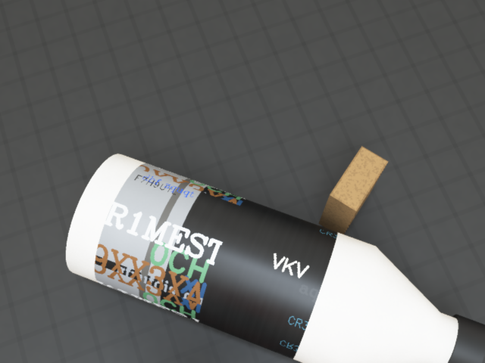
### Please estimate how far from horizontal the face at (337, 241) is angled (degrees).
~46 deg

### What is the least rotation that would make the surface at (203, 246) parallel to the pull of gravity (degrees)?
~83 deg

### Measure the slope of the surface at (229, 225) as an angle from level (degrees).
~19 deg

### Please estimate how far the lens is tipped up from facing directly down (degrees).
~19 deg

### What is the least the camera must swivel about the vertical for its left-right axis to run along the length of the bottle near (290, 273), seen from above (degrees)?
~21 deg

